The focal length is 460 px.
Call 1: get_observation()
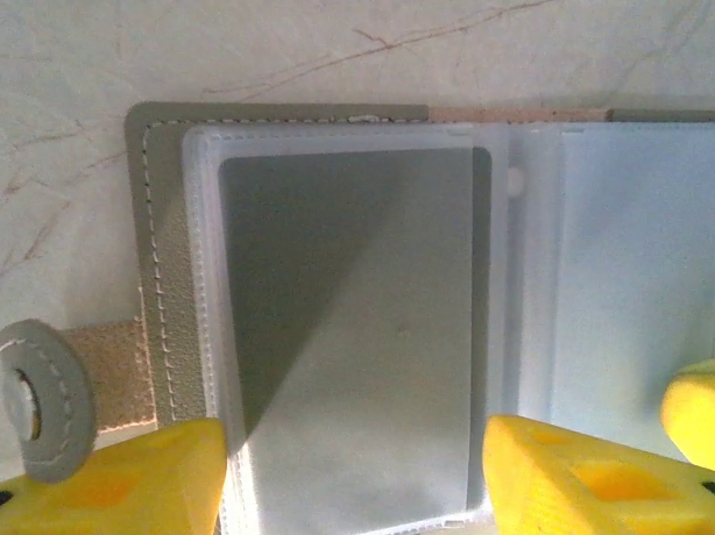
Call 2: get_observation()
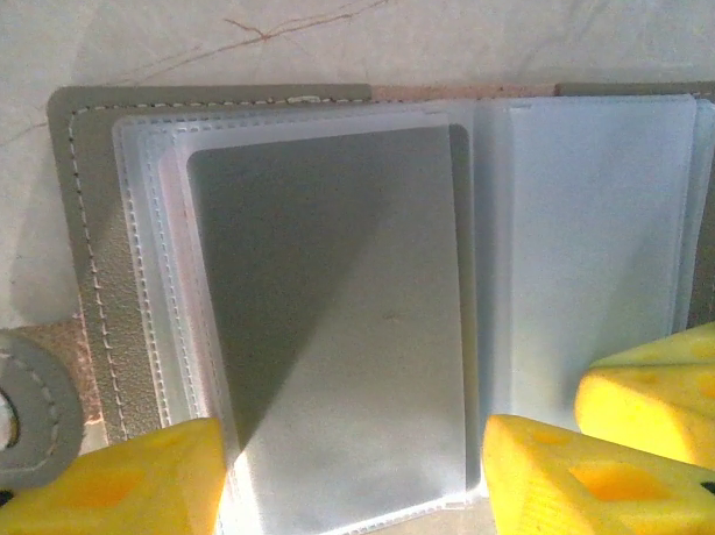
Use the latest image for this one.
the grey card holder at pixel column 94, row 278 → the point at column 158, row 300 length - 0.5 in
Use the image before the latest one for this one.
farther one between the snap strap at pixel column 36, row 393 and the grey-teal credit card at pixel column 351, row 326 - the grey-teal credit card
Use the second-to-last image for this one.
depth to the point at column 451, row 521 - 4.3 in
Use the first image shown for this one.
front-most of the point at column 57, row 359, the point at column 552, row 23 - the point at column 57, row 359
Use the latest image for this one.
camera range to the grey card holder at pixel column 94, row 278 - 3.4 in
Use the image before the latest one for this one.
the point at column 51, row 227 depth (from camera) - 3.3 in
